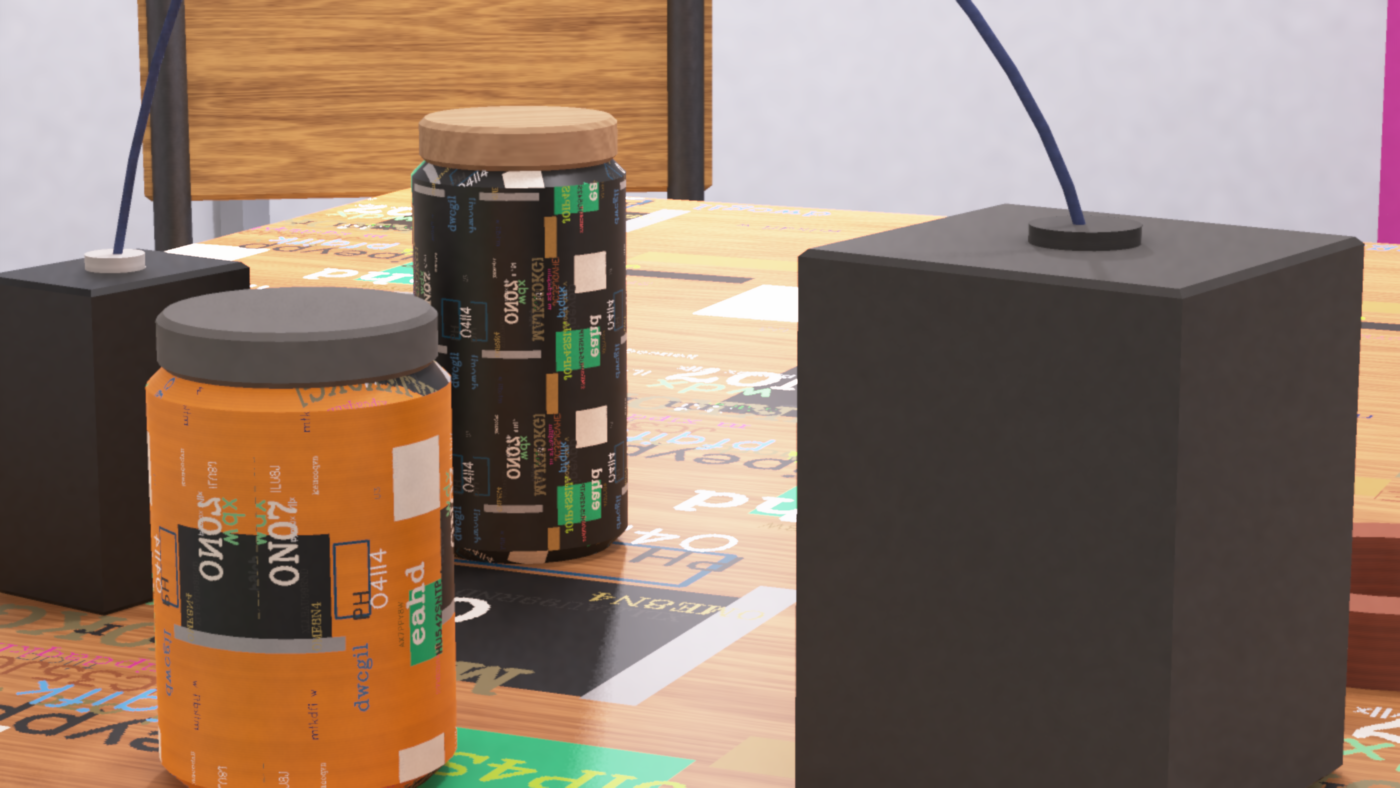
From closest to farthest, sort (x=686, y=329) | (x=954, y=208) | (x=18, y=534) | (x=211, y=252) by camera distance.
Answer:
(x=18, y=534) < (x=686, y=329) < (x=211, y=252) < (x=954, y=208)

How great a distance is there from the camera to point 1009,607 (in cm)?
80.5

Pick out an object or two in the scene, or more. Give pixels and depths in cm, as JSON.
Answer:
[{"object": "jar", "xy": [528, 324], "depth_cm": 107.6}]

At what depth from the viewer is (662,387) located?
1.402 metres

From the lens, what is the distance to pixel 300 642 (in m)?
0.829

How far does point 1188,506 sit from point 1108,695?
0.175 feet

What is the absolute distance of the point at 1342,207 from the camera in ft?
13.076

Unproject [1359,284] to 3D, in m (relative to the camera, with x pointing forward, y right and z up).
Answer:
(0.846, 0.177, 0.029)

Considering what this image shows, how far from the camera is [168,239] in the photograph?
2300 millimetres

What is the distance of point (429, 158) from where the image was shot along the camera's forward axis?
1084 millimetres

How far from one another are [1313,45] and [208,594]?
10.730 ft

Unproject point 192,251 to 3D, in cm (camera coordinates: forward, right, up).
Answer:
(178.2, -28.8, 8.1)

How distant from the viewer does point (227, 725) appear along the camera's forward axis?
83.7 cm

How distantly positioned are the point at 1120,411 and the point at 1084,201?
3.195 meters

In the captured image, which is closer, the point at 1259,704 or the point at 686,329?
the point at 1259,704

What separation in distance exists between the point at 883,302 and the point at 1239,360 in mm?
92

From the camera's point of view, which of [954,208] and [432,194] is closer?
[432,194]

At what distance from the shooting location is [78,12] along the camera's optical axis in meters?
3.731
